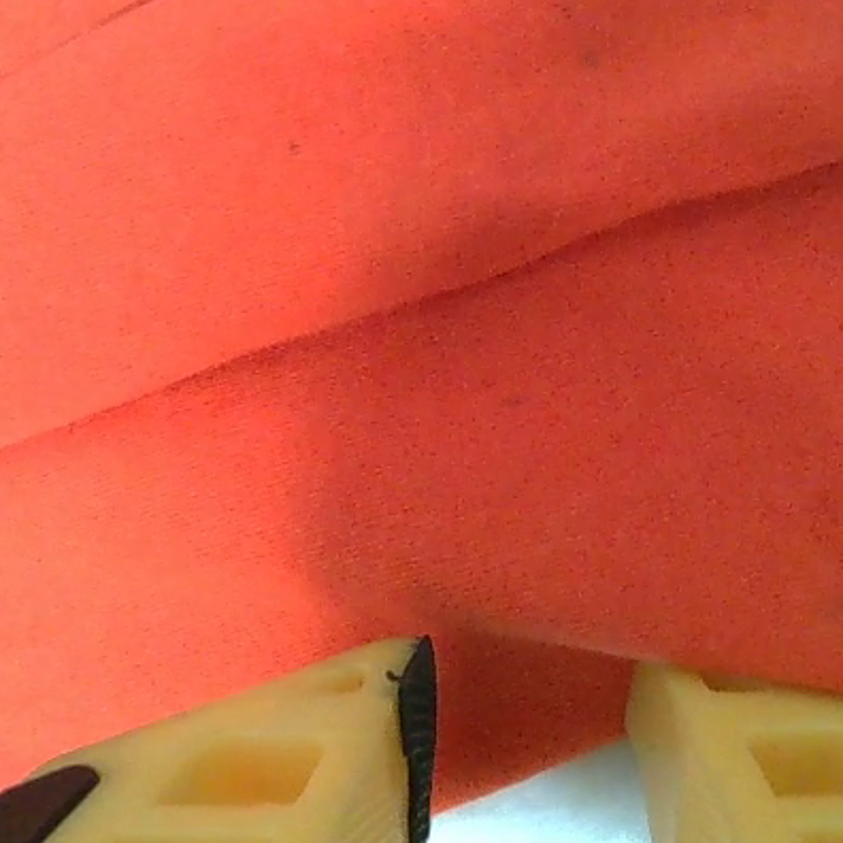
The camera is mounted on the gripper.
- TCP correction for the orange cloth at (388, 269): 15 mm left; 44 mm up
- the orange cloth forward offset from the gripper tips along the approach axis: 12 mm
